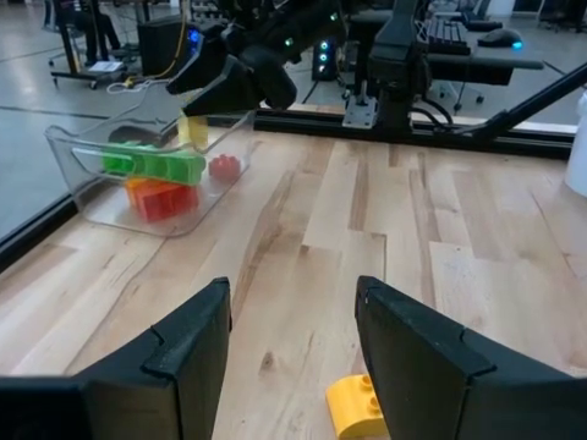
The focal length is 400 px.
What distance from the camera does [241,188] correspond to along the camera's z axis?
521mm

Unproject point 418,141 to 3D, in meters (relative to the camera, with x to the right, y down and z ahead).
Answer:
(0.202, -0.128, 0.665)

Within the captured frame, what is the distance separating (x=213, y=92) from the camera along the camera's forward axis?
1.250ft

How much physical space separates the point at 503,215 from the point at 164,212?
392 mm

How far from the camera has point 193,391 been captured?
0.068m

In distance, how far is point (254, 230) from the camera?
440 mm

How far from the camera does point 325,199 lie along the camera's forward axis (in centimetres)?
50.3

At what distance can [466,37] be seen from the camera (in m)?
1.151

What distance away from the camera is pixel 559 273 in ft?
1.317

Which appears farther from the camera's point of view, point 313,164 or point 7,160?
point 7,160

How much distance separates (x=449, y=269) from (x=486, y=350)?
35.0 centimetres

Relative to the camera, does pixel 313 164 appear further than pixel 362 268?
Yes

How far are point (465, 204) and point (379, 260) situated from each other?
6.90 inches

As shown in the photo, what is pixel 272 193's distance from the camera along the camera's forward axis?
0.514 meters

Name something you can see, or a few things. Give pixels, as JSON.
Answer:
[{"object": "clear tub", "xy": [98, 194]}]

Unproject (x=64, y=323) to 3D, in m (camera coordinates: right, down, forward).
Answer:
(-0.189, 0.085, 0.310)

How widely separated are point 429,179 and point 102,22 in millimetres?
4513

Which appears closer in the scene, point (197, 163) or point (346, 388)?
point (346, 388)
